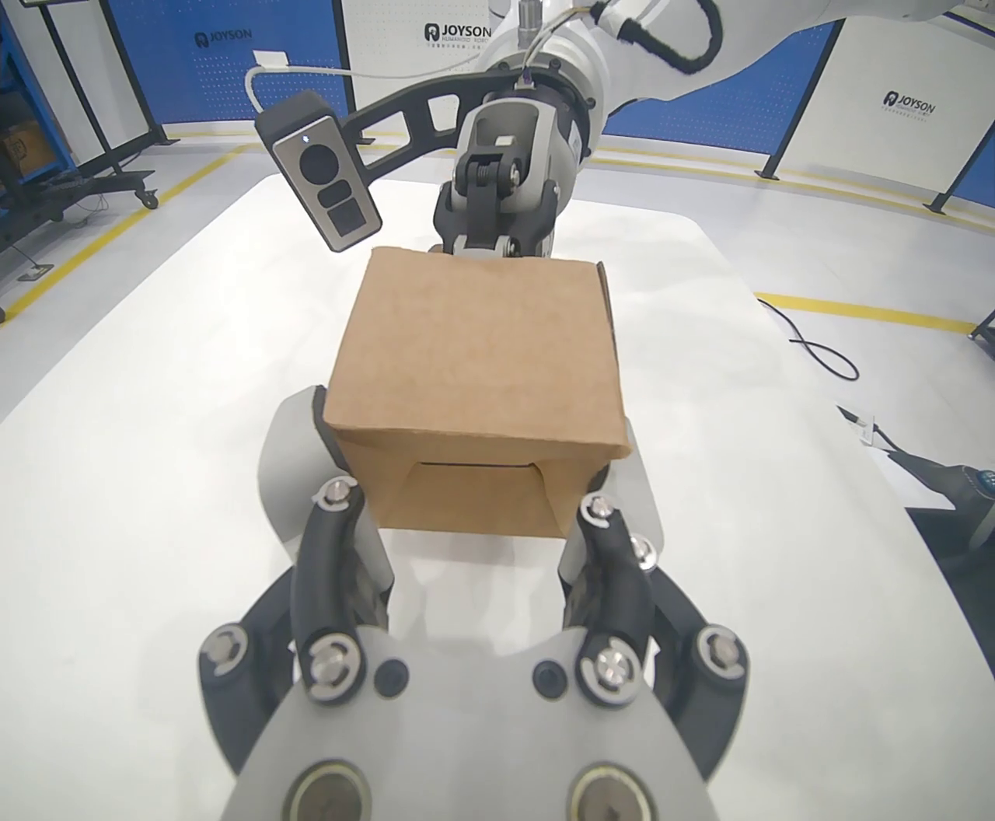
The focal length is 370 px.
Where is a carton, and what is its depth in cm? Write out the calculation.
Location: (474, 367)
Endpoints: (330, 383), (622, 404)
Apparent size = √((622 - 330)² + (404 - 383)²) = 293 px
Actual size ≈ 7.8 cm
Distance from the camera = focal length · actual size / apparent size = 370 · 7.8 / 293 = 9.8 cm
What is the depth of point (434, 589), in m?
0.176
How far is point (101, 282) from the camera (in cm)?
138.6
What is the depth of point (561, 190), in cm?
17.0
